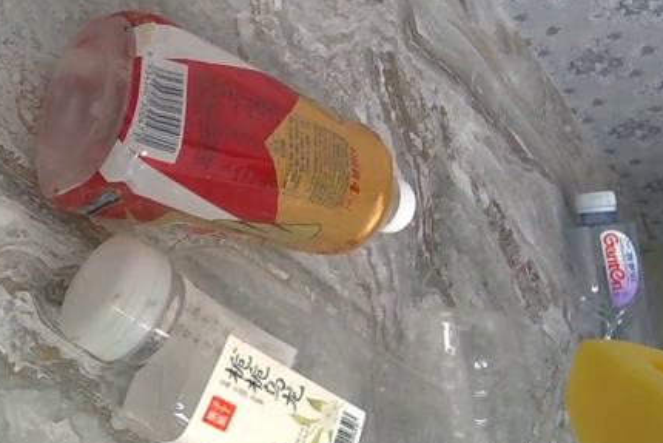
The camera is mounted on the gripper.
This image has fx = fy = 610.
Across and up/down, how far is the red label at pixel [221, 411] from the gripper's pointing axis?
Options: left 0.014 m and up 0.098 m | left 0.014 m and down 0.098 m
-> left 0.014 m and down 0.098 m
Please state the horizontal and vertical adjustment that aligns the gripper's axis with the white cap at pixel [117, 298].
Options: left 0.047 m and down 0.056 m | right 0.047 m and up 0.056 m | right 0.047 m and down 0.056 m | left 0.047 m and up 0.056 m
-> left 0.047 m and down 0.056 m
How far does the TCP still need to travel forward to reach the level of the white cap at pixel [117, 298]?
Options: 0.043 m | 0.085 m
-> 0.085 m
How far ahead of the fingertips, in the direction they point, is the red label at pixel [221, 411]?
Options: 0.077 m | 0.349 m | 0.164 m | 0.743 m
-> 0.077 m
